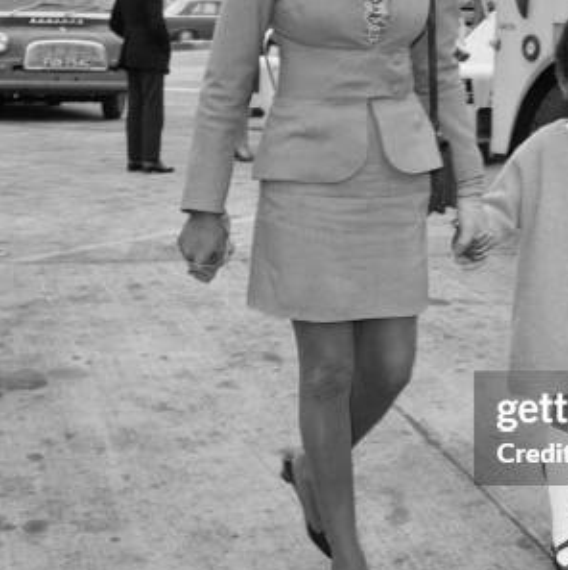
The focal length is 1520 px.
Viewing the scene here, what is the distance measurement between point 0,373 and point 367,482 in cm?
179

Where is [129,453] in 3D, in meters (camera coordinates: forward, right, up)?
(4.75, -0.48, -0.52)

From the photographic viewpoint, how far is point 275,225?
335cm

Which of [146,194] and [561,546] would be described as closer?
[561,546]

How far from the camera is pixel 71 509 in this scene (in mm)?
4255

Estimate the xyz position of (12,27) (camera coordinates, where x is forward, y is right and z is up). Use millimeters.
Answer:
(16966, -3010, 2857)

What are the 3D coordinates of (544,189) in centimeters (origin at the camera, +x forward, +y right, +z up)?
(366, 63, 23)

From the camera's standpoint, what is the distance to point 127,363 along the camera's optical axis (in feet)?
19.2

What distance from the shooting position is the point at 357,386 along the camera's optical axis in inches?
138

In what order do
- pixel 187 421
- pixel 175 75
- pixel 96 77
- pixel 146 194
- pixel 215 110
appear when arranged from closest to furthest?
pixel 215 110, pixel 187 421, pixel 146 194, pixel 96 77, pixel 175 75

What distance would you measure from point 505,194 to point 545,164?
12 centimetres

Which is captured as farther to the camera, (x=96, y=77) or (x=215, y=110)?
(x=96, y=77)

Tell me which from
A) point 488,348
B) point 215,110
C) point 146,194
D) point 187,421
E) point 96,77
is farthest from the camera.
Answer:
point 96,77

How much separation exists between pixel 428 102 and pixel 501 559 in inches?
47.1

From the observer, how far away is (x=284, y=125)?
10.9 ft

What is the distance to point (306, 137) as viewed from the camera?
3.29m

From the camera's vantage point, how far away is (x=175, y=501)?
4325 millimetres

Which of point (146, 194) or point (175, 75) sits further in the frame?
point (175, 75)

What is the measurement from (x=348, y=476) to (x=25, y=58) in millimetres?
13936

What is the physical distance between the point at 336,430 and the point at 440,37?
0.93m

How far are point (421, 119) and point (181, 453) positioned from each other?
1.76 metres

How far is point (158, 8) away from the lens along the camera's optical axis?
471 inches

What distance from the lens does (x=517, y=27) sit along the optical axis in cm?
843
